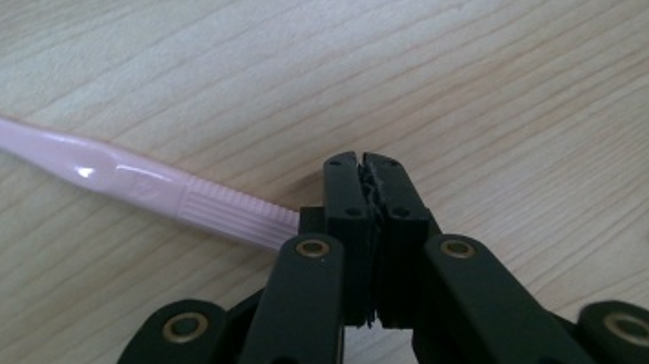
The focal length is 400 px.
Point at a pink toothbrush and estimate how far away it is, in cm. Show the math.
Position in the image: (97, 167)
Edges: (105, 193), (119, 149)
Span in the image = sqrt((119 - 105)^2 + (193 - 149)^2) = 46 px
Actual span: about 1.2 cm
Distance from the camera = focal length * actual span / span in the image = 400 * 1.2 / 46 = 10.4 cm
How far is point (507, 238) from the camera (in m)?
0.128
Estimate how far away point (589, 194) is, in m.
0.133
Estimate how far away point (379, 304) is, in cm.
8.3
